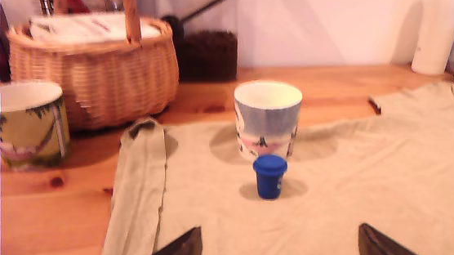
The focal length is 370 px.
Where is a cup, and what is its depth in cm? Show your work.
Position in the image: (35, 139)
Opposite edges: (35, 81), (35, 167)
Span in pixels = 167 - 81 = 86 px
Physical span: about 10.1 cm
Depth = focal length * physical span / span in pixels = 370 * 10.1 / 86 = 43.5 cm
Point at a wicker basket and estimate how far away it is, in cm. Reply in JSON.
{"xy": [115, 82], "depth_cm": 46.5}
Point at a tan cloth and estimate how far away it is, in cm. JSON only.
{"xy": [429, 172], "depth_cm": 45.1}
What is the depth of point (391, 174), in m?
0.444
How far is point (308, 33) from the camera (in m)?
0.784
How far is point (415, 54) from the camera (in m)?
0.813
